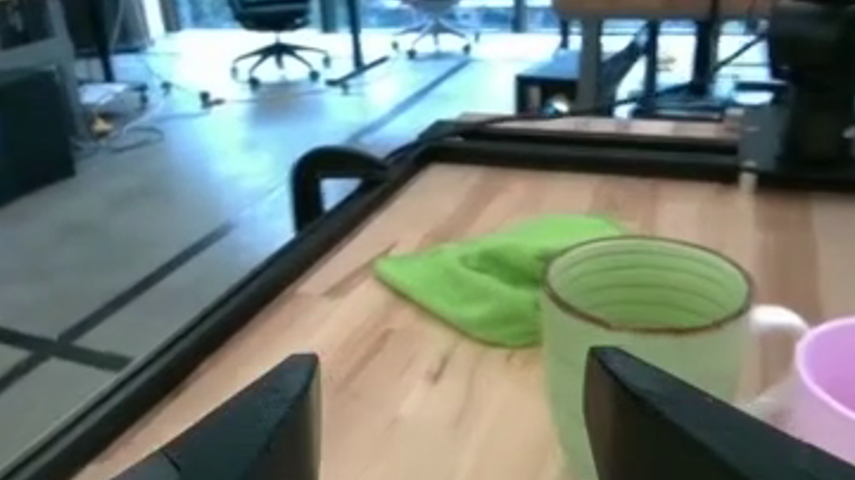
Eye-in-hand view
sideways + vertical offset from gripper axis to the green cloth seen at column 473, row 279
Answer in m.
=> Right: 0.052 meters; down: 0.137 meters.
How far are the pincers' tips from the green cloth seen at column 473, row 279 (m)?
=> 0.404 meters.
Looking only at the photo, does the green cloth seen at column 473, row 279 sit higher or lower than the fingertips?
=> Higher.
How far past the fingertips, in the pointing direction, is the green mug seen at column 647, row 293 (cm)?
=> 24.1 centimeters.
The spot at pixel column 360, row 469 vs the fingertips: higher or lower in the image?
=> Lower.
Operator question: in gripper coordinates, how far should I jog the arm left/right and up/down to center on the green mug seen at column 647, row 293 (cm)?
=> Right: 11.7 centimeters; down: 8.9 centimeters.
